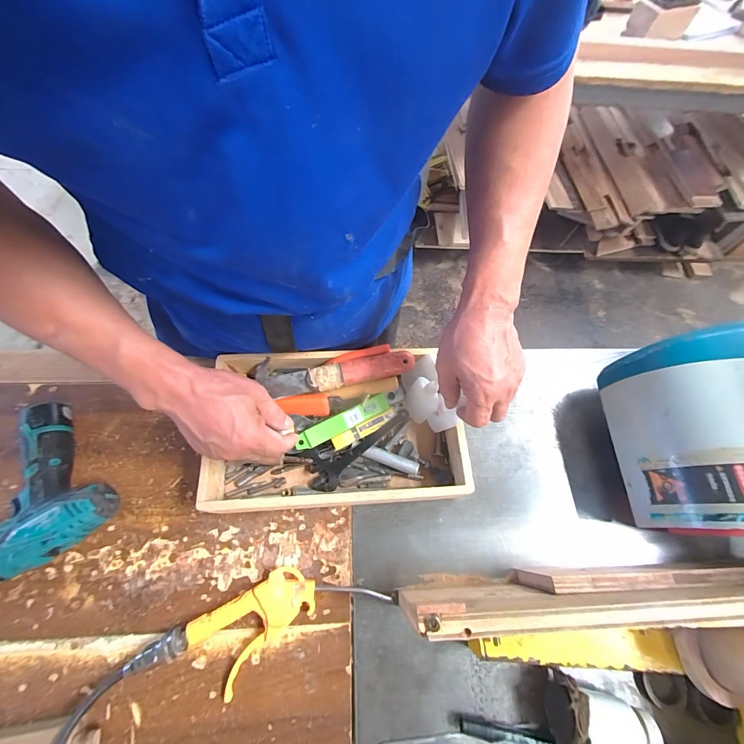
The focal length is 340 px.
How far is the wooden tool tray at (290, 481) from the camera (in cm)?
44.3
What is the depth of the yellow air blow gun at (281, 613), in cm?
38.1
